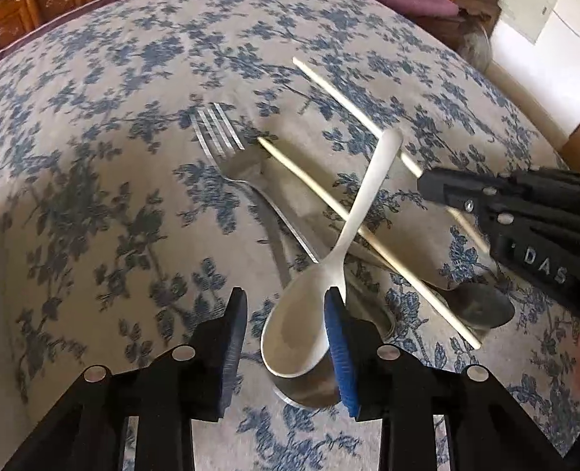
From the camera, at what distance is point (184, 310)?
145mm

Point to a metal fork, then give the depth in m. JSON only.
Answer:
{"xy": [228, 153], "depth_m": 0.192}

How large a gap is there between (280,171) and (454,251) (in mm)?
124

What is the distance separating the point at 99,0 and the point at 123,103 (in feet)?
2.927

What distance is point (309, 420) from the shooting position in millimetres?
126

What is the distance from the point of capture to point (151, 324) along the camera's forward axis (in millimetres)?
140

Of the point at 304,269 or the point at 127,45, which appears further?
the point at 127,45

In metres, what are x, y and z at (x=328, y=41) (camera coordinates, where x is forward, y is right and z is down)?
(0.276, 0.043, -0.210)

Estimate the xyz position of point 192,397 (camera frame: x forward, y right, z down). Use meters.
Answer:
(0.066, -0.025, 0.042)

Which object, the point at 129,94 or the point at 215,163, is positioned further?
the point at 129,94

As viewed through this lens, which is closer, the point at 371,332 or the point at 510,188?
the point at 371,332

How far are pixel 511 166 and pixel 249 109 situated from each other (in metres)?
0.236

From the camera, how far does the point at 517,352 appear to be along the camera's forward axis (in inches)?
5.63

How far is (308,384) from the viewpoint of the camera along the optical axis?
0.129 m

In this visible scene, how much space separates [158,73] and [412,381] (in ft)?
0.965

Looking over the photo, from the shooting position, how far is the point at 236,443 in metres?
0.118

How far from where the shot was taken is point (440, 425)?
0.125 metres

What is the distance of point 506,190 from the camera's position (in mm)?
119
